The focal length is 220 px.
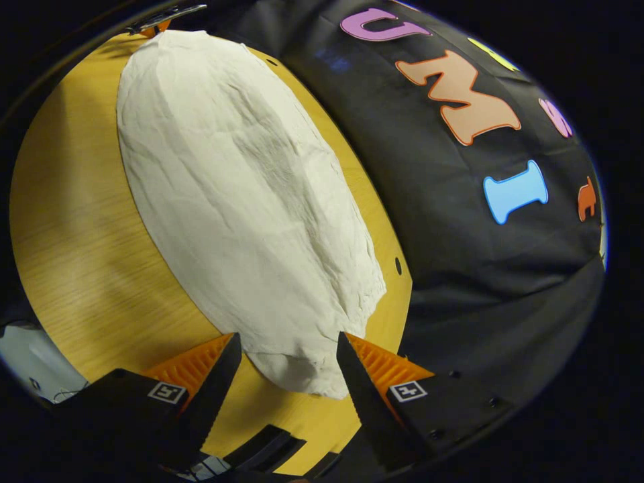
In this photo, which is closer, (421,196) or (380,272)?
(380,272)

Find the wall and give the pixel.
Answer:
(481, 282)

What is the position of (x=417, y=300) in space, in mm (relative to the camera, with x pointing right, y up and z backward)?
(394, -260, -780)

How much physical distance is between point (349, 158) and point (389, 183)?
0.168 meters

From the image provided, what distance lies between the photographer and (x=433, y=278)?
28.83 inches

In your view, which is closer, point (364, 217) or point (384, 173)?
point (364, 217)

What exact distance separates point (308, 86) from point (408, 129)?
1.325 ft

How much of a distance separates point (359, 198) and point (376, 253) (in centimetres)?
15.9

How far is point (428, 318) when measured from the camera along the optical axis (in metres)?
0.786

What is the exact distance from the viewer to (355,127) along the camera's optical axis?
622 mm

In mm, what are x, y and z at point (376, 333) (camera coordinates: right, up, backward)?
(104, -187, -351)

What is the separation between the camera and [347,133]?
2.118ft

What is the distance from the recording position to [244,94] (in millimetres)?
181

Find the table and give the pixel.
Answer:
(72, 228)

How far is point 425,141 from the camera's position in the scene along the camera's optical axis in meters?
0.548

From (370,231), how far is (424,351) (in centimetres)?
65.5

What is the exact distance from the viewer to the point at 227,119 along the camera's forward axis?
168 millimetres

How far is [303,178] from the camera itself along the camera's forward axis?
213mm

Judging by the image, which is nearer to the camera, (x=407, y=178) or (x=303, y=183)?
(x=303, y=183)
